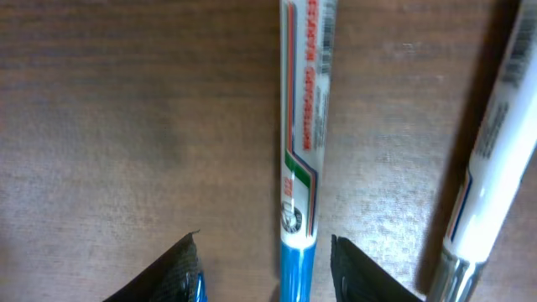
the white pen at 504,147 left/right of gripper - Right
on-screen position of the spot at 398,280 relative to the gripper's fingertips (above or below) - Below
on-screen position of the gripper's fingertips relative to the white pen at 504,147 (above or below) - Below
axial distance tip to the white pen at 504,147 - 0.007 m
